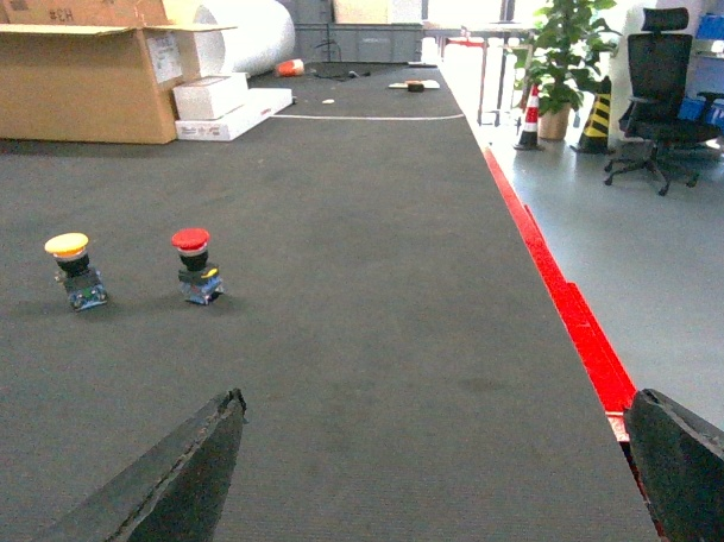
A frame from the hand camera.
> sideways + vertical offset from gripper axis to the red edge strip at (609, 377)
191 mm to the right, 219 mm down.
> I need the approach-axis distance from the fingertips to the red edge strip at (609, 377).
272 mm.
